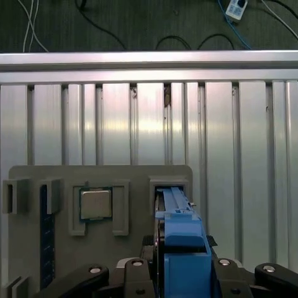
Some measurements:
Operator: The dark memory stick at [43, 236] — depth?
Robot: 26.0 cm.
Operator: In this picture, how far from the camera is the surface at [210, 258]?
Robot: 11.0 cm.
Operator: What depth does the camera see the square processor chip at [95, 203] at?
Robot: 26.8 cm.
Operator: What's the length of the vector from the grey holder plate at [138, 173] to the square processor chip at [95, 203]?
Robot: 5.6 cm.
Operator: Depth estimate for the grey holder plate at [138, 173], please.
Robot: 27.6 cm.
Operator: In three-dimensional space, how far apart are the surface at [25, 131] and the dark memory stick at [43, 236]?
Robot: 12.1 cm.
